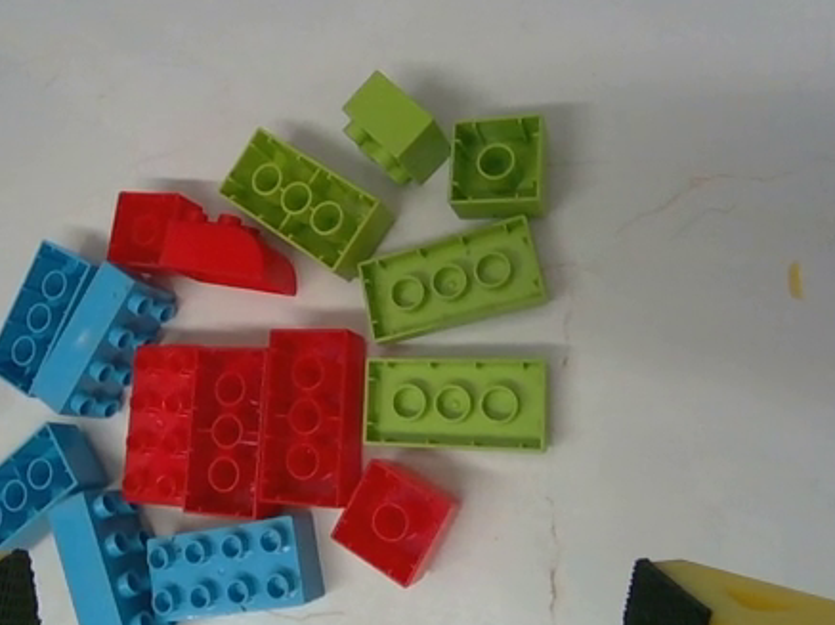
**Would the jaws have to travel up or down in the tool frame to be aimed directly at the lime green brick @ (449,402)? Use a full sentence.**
In the gripper's own frame, the vertical direction toward the lime green brick @ (449,402) is down.

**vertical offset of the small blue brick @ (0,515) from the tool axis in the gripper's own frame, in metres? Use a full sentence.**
The up/down move of the end effector in its own frame that lines it up with the small blue brick @ (0,515) is 0.144 m down.

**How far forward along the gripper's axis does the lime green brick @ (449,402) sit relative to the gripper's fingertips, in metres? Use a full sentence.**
Depth-wise, along the approach, the lime green brick @ (449,402) lies in front of the fingers by 0.158 m.

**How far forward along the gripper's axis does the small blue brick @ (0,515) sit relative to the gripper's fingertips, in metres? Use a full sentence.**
Depth-wise, along the approach, the small blue brick @ (0,515) lies in front of the fingers by 0.179 m.

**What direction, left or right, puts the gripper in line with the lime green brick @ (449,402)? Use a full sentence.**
Aligning the TCP with the lime green brick @ (449,402) requires a shift to the right.

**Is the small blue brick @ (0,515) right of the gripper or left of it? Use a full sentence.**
Compared with the jaws, the small blue brick @ (0,515) is off to the left.

